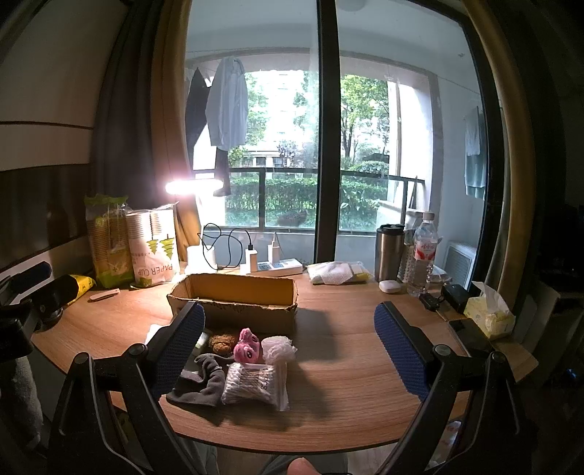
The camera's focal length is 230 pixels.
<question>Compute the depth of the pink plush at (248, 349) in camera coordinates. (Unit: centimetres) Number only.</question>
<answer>31.5</answer>
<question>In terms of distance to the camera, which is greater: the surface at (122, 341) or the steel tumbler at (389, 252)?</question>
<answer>steel tumbler at (389, 252)</answer>
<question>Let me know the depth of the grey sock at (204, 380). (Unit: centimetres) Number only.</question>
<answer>26.2</answer>
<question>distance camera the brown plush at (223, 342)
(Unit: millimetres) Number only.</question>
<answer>337</answer>
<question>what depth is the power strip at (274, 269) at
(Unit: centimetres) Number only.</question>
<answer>68.1</answer>
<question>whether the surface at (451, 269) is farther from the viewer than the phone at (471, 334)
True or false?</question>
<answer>True.</answer>
